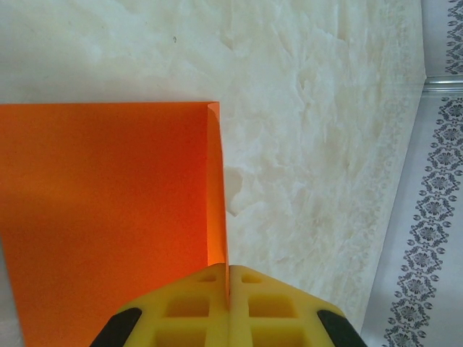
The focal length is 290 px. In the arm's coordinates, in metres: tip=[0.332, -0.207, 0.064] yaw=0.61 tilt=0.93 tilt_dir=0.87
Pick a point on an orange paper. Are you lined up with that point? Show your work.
Orange paper: at (113, 209)
Going straight down, the gripper lands at: (145, 239)
Gap right in the picture ≈ -0.012 m
Gap up in the picture ≈ 0.017 m
Picture right, in the arm's axes = (cos(yaw), sin(yaw)) = (cos(0.61), sin(0.61)) = (0.820, 0.573)
Picture up, in the arm's axes = (-sin(yaw), cos(yaw)) = (-0.573, 0.820)
Move = gap right * picture right + gap up * picture up = -0.012 * (0.820, 0.573) + 0.017 * (-0.573, 0.820) = (-0.020, 0.007) m
Target = tip + move = (0.332, -0.207) + (-0.020, 0.007) = (0.312, -0.200) m
Distance to move = sqrt((-0.020)^2 + 0.007^2) = 0.021 m
Lined up (within 0.02 m)? 0.021 >= 0.02, so no
